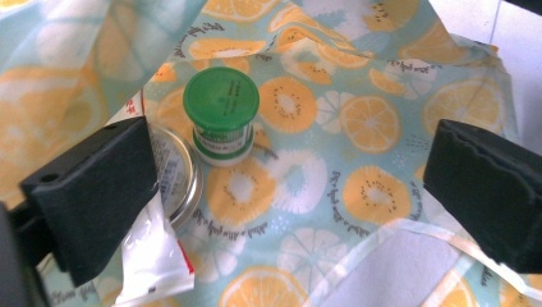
1. If someone blew on the round tin at 179,175 from the side facing the middle of the photo, which way would it drift in the image, left or right?
left
2. Would someone who claims the round tin at 179,175 lies right of the image centre be mistaken?
yes
3. A person stands in front of the camera, facing it. Which of their hands, left or right, is farther from the white packet at 154,255?
left
4. Sorting the image centre and the bag at 357,120 by x ascending, which comes first, the centre or the object?
the centre
